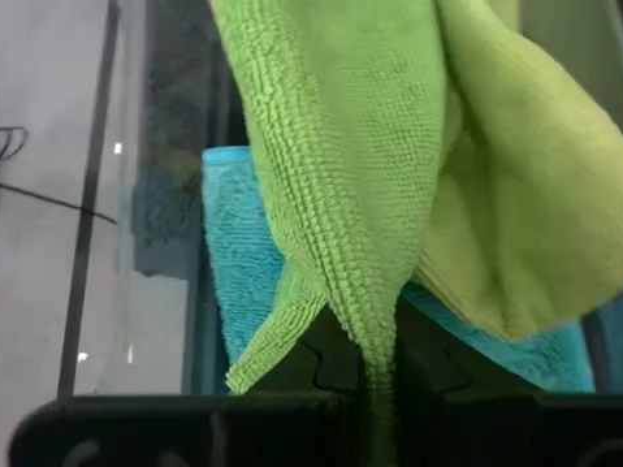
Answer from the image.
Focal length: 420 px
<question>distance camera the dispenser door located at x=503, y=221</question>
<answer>not in view</answer>
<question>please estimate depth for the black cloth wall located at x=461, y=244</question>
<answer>no black cloth wall visible</answer>
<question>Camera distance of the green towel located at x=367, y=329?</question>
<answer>approx. 8.2 cm</answer>
